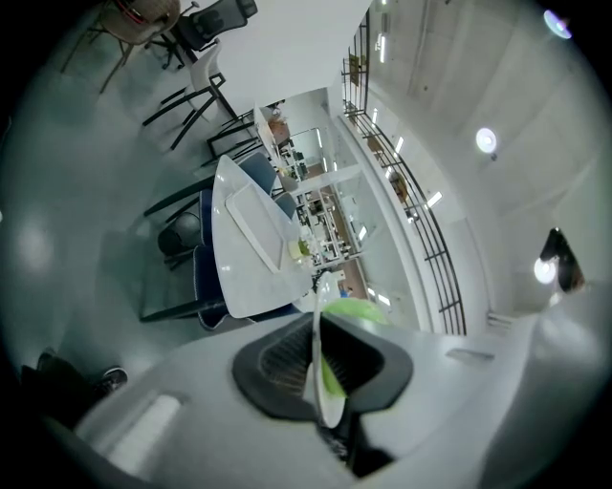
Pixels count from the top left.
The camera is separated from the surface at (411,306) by 2.74 m.
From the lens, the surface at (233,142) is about 2.13 m away.
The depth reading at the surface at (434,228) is 2.97 m.
